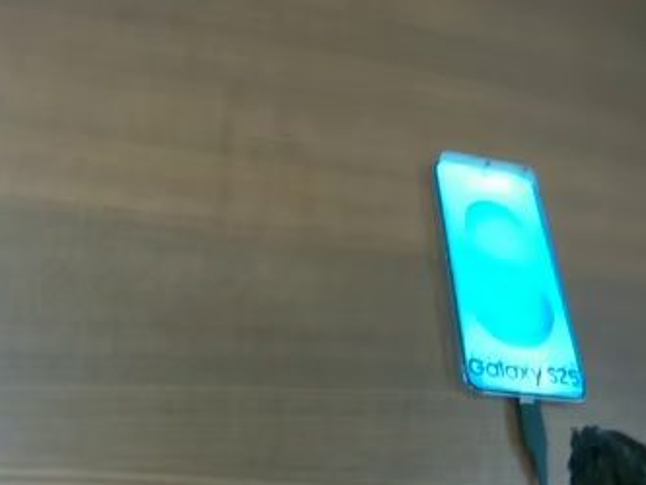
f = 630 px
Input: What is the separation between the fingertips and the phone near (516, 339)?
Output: 261 millimetres
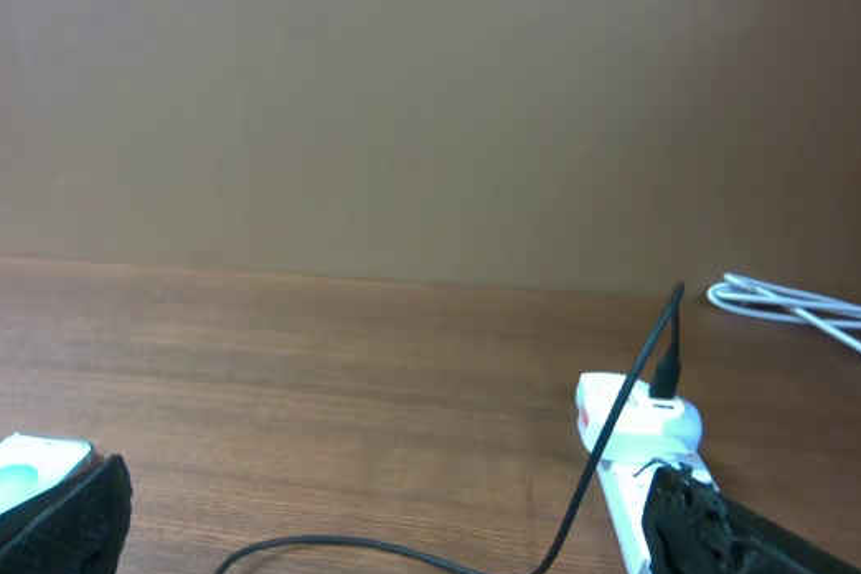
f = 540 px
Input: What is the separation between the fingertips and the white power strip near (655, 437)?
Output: 282 millimetres
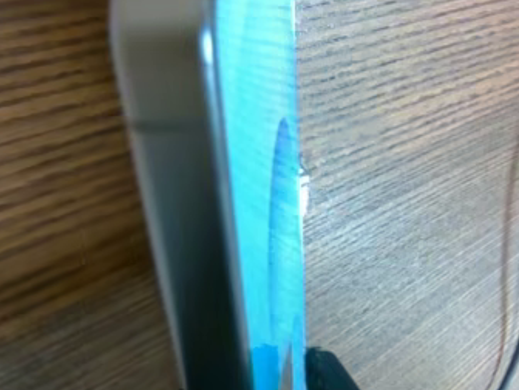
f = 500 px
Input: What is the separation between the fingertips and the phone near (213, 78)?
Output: 64 millimetres
